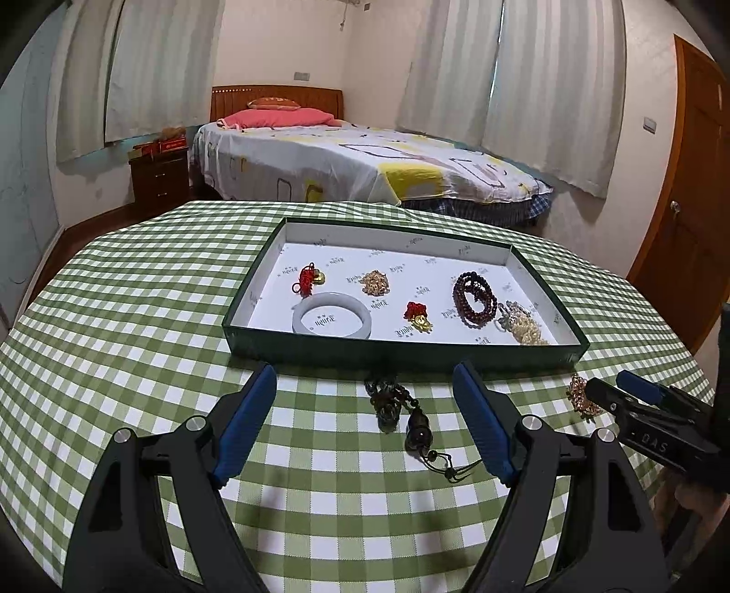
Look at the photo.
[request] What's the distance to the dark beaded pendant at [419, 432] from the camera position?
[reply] 16.2 cm
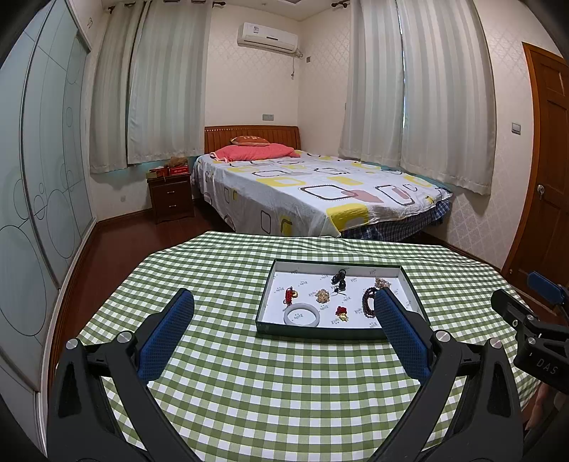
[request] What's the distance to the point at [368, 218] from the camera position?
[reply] 87.3 cm
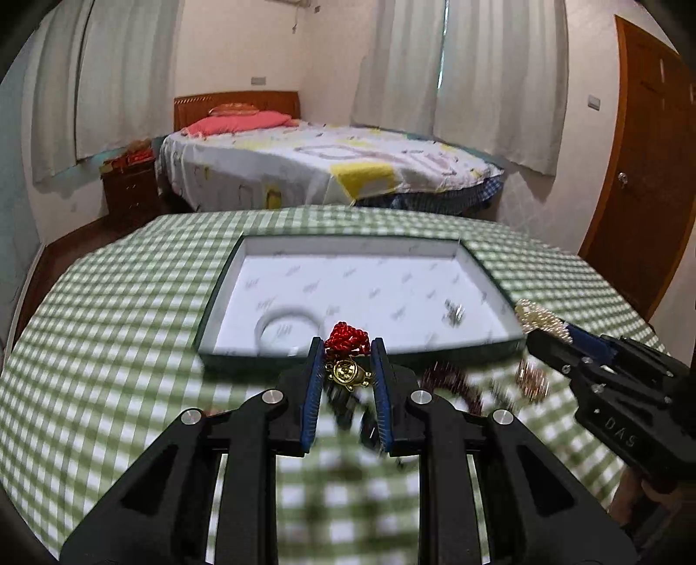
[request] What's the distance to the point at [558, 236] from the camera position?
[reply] 136.5 cm
